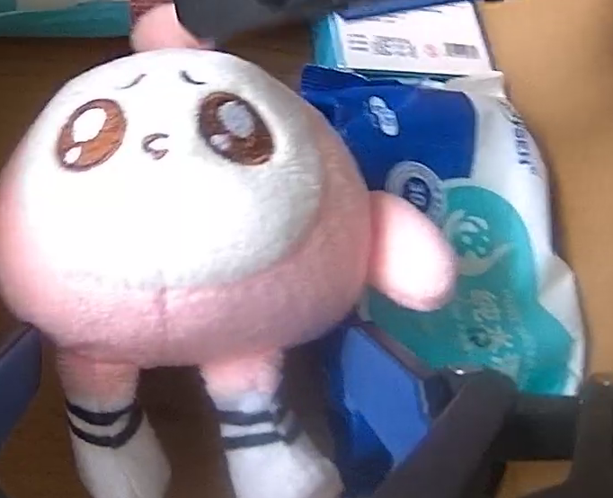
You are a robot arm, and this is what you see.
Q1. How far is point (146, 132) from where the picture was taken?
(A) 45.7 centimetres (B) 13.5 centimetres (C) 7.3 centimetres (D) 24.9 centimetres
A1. (B) 13.5 centimetres

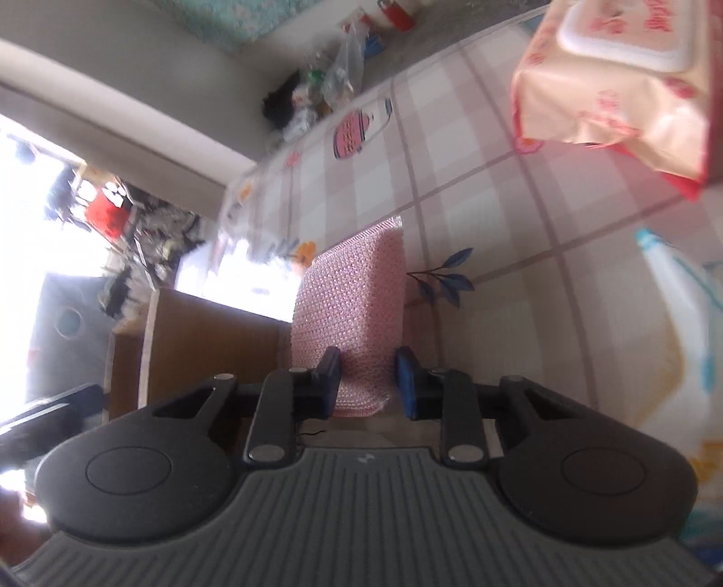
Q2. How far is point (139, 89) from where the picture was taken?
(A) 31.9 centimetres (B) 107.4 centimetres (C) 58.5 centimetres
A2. (B) 107.4 centimetres

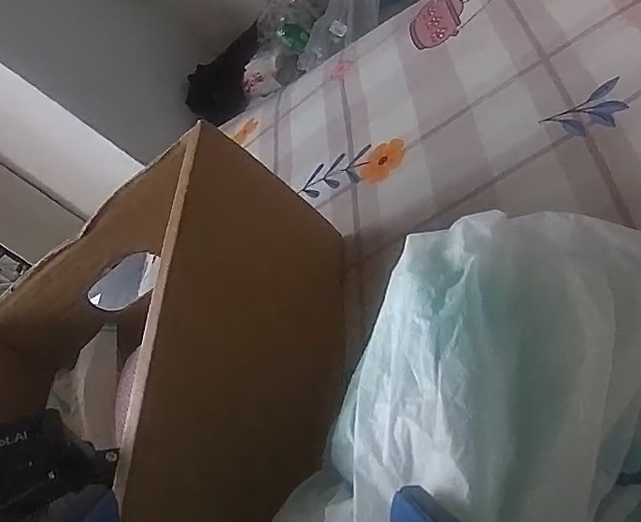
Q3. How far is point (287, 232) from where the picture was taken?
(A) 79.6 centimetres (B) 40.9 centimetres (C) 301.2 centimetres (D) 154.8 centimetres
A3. (B) 40.9 centimetres

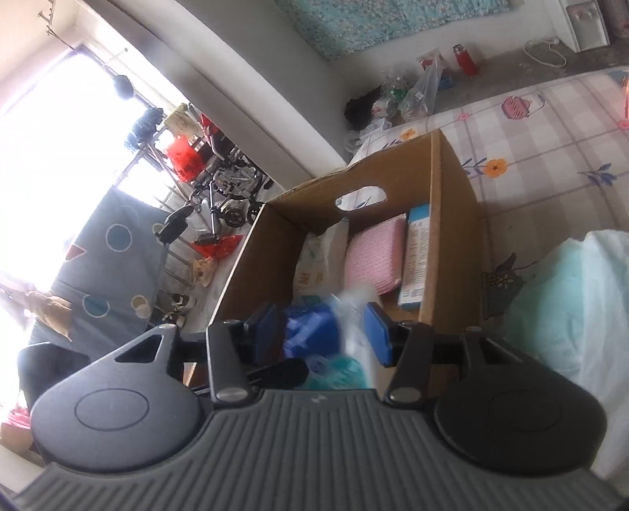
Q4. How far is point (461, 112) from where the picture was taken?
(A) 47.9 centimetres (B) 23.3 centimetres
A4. (A) 47.9 centimetres

